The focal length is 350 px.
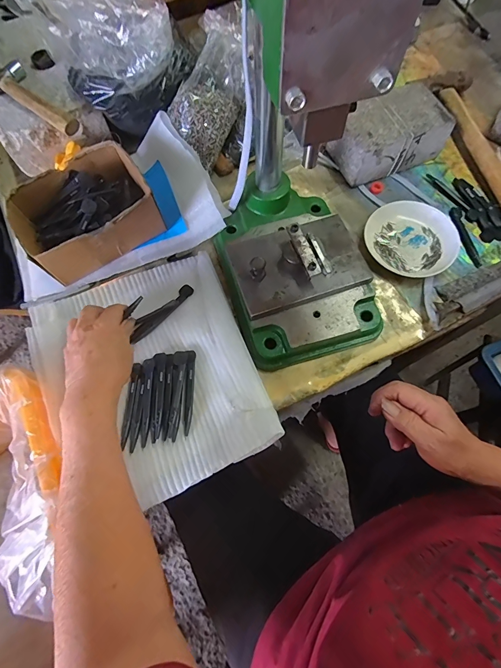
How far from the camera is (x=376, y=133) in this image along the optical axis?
468 millimetres

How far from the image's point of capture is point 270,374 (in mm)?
405

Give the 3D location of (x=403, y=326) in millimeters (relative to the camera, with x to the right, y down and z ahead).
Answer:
(189, -9, 430)

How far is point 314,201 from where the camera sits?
0.475 m

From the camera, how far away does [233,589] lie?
0.390 m

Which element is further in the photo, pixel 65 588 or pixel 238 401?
pixel 238 401

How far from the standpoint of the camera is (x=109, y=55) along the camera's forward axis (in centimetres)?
43.7

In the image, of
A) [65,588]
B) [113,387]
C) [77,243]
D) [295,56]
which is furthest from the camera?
[77,243]

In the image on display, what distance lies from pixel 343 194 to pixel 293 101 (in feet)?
1.070

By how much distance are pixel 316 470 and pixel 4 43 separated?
3.237ft

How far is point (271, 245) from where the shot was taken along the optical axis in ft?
1.377

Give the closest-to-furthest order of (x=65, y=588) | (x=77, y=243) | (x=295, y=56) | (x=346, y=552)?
(x=295, y=56) < (x=65, y=588) < (x=346, y=552) < (x=77, y=243)

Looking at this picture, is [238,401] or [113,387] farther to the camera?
[238,401]

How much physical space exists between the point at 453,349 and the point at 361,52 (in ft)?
3.009

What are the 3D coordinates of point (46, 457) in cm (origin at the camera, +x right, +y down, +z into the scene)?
(-20.2, 12.2, 34.3)

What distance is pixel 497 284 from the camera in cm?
44.3

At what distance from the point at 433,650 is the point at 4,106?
712mm

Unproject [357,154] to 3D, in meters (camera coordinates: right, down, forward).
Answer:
(0.145, -0.243, 0.470)

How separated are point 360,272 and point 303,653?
1.233 feet

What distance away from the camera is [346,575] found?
331 mm

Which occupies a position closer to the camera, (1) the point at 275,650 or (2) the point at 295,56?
(2) the point at 295,56

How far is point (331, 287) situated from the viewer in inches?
15.66

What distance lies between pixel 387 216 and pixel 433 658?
455 millimetres
